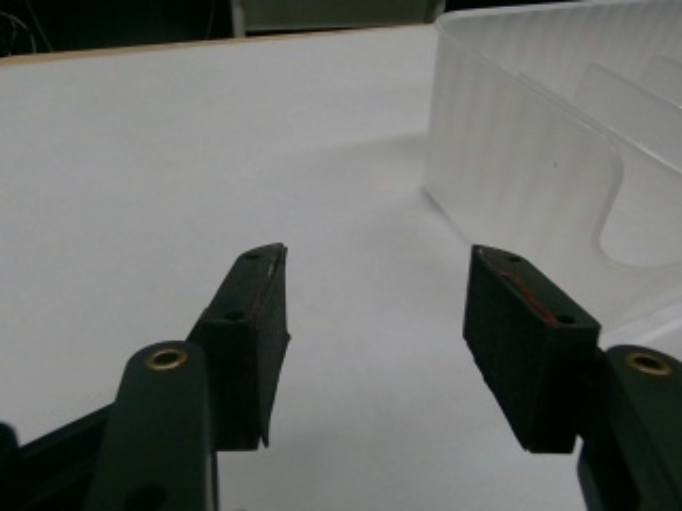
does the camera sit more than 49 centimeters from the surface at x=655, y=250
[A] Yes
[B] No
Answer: B
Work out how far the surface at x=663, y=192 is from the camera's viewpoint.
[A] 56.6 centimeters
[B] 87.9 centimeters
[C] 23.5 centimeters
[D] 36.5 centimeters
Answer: C
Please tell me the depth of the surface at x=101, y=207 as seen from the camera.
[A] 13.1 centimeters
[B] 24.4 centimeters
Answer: B
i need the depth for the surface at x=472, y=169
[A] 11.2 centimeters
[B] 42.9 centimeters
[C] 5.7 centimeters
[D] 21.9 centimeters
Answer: D
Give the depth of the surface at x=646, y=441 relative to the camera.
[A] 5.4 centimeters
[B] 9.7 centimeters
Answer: A
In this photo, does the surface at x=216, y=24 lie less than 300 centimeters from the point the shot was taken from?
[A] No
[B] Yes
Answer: B
